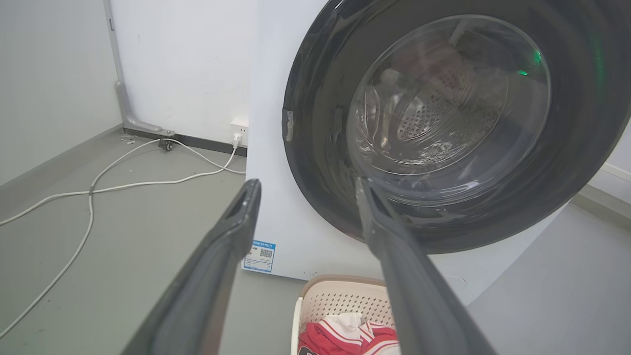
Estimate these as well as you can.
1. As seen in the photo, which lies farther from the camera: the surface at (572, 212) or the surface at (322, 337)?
The surface at (572, 212)
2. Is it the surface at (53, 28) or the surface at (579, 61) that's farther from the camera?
The surface at (53, 28)
